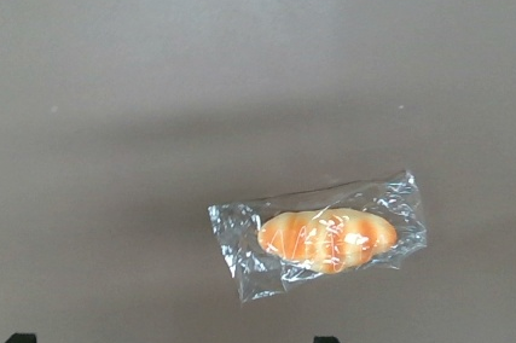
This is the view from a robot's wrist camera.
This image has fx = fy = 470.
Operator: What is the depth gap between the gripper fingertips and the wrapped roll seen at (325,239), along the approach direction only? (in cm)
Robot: Around 26.8 cm.
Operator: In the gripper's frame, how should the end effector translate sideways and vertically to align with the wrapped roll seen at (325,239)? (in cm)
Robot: Right: 12.5 cm / down: 5.8 cm.
